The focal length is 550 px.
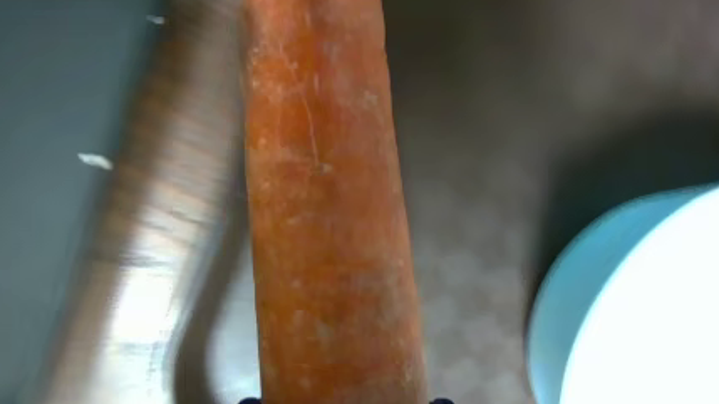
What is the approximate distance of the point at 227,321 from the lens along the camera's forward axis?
17.4 cm

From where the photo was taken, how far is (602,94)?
18.4 centimetres

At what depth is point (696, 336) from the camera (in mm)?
196

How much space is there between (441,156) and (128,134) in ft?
0.320

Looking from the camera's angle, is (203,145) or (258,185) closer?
(258,185)

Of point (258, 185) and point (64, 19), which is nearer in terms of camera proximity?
point (258, 185)

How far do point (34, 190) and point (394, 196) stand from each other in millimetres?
124

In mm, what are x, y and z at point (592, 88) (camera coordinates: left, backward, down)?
(-76, -183, -37)

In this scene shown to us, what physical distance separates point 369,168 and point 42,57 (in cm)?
12.1

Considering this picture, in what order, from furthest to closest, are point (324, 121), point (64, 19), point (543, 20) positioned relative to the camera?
point (543, 20) → point (64, 19) → point (324, 121)

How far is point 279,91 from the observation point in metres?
0.086

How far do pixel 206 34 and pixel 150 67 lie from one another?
2.0 centimetres

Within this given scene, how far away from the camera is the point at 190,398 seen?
17.5 cm

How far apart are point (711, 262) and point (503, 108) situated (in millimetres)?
91

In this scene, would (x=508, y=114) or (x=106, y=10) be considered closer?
(x=106, y=10)

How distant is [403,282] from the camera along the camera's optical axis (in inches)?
3.31

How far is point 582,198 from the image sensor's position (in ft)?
0.616

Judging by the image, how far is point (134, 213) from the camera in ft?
0.546

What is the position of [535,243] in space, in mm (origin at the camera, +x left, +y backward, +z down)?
(-60, -187, 15)

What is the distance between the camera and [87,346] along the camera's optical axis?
168 mm

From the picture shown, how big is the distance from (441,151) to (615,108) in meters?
0.061

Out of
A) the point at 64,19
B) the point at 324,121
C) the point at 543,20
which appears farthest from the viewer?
the point at 543,20

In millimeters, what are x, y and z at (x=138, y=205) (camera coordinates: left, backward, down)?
(69, -166, 1)
